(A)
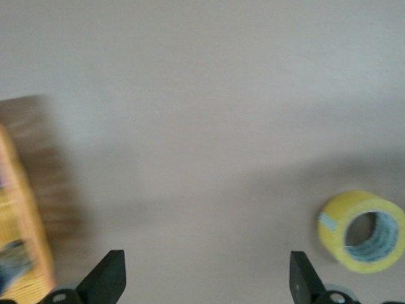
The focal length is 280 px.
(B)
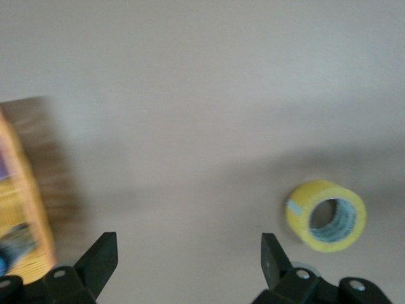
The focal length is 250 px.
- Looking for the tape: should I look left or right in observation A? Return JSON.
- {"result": "right"}
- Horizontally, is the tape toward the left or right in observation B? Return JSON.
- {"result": "right"}
